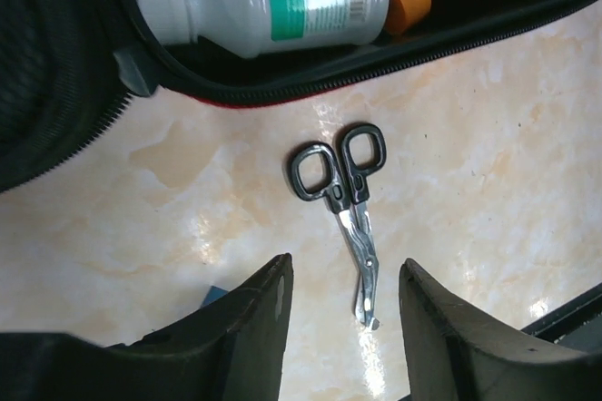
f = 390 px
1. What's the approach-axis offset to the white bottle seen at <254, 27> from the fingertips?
roughly 72 mm
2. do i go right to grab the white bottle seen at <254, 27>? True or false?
false
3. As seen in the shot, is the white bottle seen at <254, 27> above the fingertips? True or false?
true
